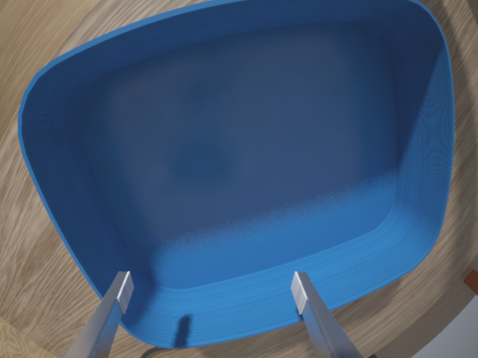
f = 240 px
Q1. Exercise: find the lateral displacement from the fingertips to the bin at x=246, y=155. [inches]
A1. 1.0 inches to the right, roughly.

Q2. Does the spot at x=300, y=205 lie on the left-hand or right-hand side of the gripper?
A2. Right.

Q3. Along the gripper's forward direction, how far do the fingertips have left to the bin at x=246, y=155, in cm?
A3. Around 7.3 centimetres forward.

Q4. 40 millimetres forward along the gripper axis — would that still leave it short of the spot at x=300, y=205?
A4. yes

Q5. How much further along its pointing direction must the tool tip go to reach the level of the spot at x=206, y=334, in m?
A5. Close to 0.012 metres.

